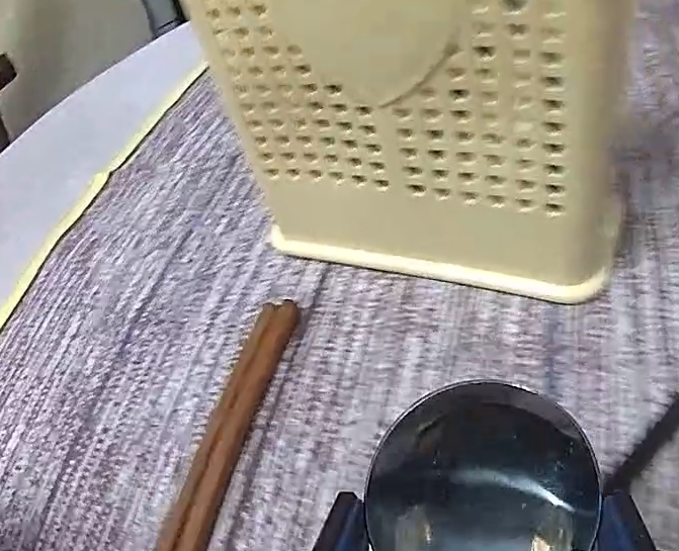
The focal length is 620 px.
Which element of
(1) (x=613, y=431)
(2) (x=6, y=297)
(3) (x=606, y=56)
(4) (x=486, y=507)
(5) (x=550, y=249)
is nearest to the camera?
(4) (x=486, y=507)

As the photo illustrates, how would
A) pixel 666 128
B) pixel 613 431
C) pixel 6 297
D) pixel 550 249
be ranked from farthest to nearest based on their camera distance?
1. pixel 6 297
2. pixel 666 128
3. pixel 550 249
4. pixel 613 431

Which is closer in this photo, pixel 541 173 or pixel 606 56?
pixel 606 56

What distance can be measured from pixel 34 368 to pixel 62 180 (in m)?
0.161

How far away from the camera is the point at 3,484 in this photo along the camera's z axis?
0.203 metres

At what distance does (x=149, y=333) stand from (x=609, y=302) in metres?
0.172

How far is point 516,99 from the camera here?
6.24 inches

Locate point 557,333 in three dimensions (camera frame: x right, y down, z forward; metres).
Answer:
(0.069, 0.018, 0.190)

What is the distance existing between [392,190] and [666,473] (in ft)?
0.401

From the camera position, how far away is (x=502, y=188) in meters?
0.181

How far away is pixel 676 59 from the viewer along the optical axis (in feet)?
1.023

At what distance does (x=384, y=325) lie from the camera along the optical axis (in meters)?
0.211

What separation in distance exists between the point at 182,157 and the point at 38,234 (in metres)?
0.093

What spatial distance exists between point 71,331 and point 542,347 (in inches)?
7.62

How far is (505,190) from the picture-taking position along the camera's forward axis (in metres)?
0.181

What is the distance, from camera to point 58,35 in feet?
2.909

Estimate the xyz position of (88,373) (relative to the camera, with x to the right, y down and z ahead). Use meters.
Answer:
(-0.101, 0.035, 0.232)

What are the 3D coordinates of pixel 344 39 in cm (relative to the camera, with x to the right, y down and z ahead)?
(-0.1, -6.6, 16.6)

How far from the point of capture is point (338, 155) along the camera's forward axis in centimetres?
20.5

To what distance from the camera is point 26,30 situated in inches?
33.26

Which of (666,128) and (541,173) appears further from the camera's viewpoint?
(666,128)

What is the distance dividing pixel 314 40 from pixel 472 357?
0.108 m

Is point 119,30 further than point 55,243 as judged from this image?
Yes
